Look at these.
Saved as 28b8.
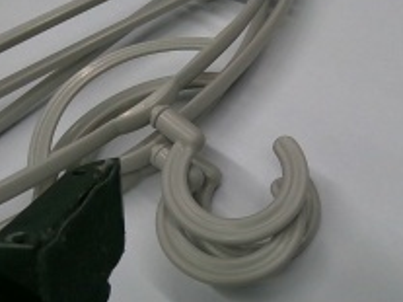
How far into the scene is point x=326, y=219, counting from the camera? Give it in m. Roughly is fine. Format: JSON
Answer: {"answer_m": 0.19}
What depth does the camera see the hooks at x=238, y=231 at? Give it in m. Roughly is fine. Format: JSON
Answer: {"answer_m": 0.16}
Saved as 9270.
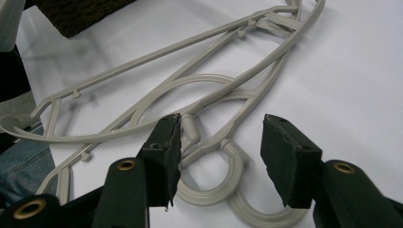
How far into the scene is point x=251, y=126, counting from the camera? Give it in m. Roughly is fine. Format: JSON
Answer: {"answer_m": 0.19}
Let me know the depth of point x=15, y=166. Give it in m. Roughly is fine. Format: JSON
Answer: {"answer_m": 0.31}
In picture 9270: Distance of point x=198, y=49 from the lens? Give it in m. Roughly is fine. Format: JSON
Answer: {"answer_m": 0.26}
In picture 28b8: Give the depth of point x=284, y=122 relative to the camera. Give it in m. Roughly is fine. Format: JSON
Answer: {"answer_m": 0.23}
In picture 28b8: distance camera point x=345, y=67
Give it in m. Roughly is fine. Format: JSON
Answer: {"answer_m": 0.25}
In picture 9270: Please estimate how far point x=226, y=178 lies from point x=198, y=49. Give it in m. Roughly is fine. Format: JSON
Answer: {"answer_m": 0.17}
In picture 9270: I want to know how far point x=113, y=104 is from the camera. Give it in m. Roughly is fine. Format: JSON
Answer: {"answer_m": 0.24}
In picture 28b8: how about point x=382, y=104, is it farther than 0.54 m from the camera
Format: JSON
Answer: {"answer": false}
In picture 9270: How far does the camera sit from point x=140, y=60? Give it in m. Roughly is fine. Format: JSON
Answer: {"answer_m": 0.26}
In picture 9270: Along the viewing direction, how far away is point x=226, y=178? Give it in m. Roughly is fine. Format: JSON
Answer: {"answer_m": 0.17}
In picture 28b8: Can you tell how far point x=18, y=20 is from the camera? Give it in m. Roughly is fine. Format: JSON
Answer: {"answer_m": 0.32}
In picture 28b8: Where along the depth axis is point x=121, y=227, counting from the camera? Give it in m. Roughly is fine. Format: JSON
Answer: {"answer_m": 0.09}
